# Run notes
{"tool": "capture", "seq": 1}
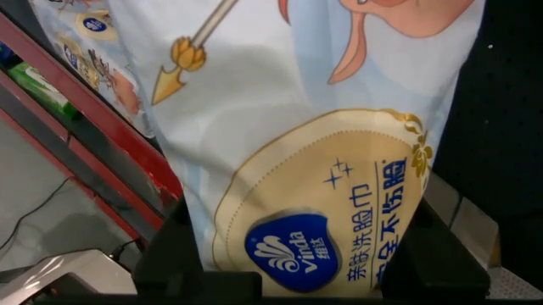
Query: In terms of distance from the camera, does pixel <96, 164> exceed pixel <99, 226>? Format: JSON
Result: {"estimate": false}
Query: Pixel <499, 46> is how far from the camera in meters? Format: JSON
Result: {"estimate_m": 0.361}
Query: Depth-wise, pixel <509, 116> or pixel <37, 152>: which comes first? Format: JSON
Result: {"estimate": "pixel <509, 116>"}
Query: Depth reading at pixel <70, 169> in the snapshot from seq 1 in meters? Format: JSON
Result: {"estimate_m": 1.067}
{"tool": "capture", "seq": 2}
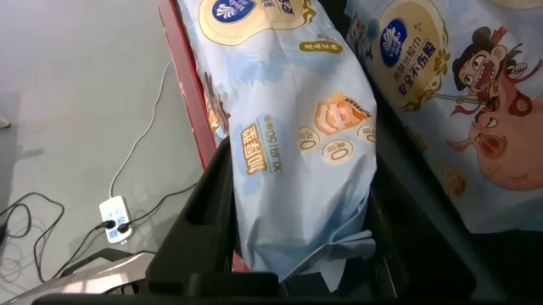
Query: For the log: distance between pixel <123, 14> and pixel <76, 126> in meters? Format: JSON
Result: {"estimate_m": 0.694}
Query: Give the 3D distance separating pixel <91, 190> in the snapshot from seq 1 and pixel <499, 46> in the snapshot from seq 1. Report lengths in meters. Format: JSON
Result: {"estimate_m": 1.275}
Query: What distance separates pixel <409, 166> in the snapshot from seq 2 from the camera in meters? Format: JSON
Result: {"estimate_m": 0.211}
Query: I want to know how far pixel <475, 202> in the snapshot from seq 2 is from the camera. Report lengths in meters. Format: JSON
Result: {"estimate_m": 0.167}
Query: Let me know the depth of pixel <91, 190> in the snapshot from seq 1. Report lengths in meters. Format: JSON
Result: {"estimate_m": 1.089}
